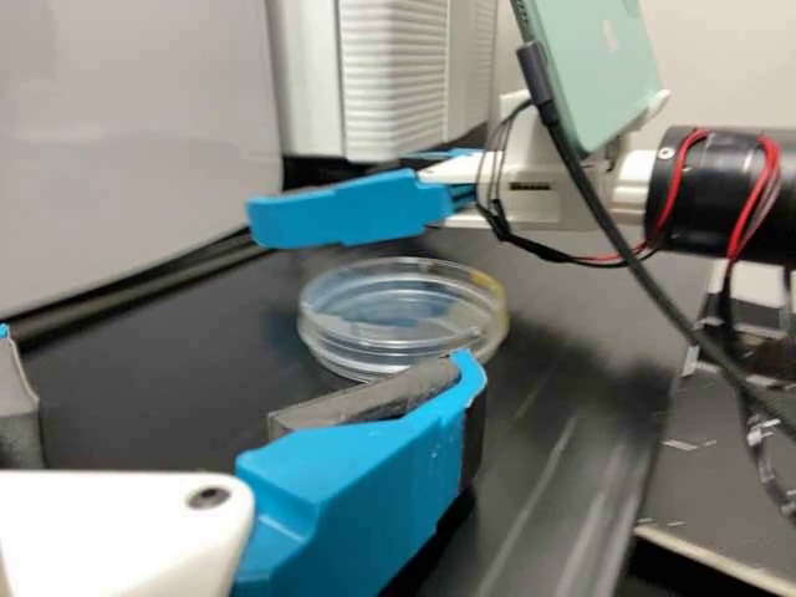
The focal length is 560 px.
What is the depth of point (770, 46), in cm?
54.9
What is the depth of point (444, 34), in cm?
48.1
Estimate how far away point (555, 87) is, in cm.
17.7
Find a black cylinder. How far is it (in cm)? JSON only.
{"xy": [725, 162], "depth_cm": 21.2}
